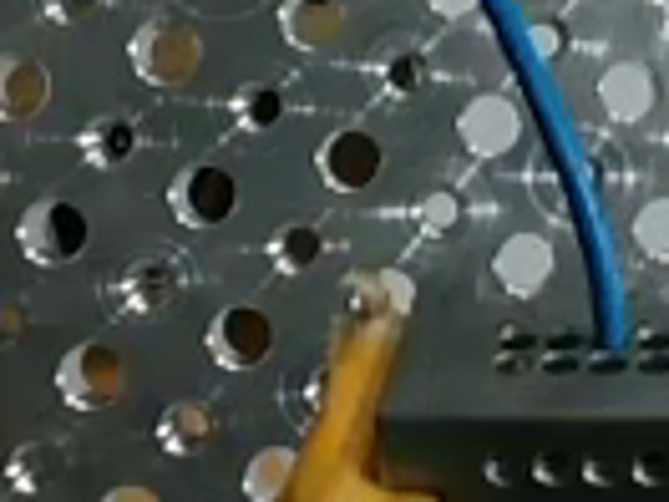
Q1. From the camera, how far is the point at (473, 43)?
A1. approximately 0.209 metres

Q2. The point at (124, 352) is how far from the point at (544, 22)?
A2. approximately 0.072 metres

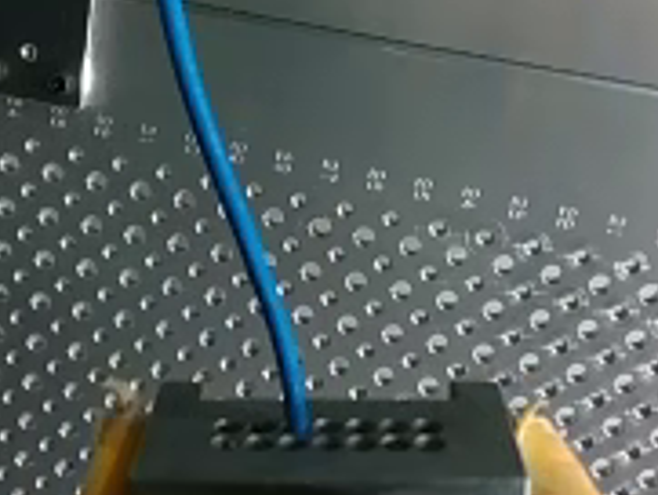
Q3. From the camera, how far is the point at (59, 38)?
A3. approximately 0.459 metres

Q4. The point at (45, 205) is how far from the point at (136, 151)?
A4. approximately 0.050 metres

